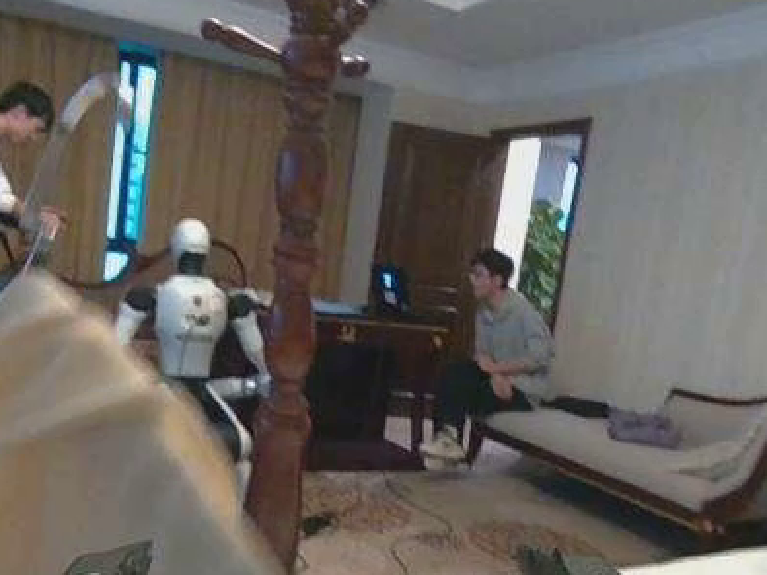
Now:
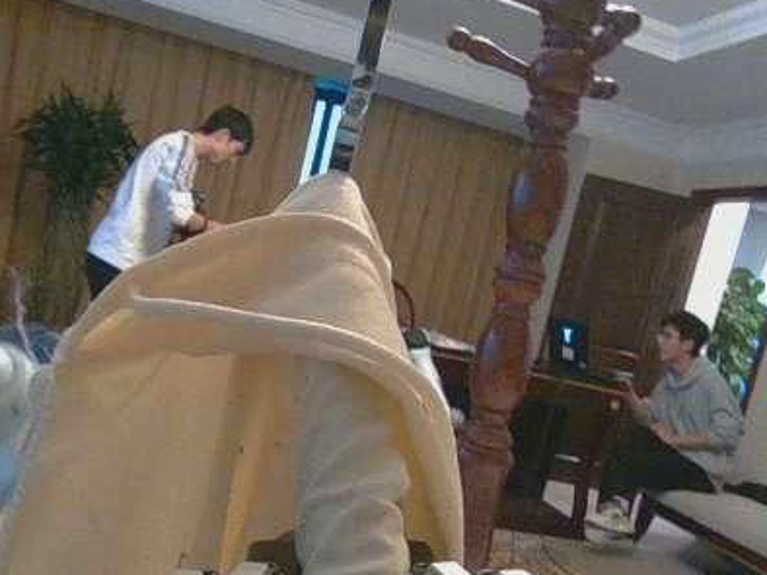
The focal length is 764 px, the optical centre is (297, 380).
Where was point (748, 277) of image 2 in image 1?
[547, 207]
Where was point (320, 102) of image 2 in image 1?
[125, 64]
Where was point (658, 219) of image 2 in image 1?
[463, 160]
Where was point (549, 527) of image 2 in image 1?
[392, 462]
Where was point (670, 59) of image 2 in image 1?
[454, 8]
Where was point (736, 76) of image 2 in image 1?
[514, 22]
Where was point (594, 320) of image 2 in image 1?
[413, 263]
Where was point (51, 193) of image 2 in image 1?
out of view
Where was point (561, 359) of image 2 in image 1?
[385, 304]
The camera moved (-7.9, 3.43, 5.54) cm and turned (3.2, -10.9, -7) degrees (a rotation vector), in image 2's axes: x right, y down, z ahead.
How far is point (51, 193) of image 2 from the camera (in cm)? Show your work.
Match in image 1: out of view, so can't triangulate
Estimated depth ≈ 476.1 cm
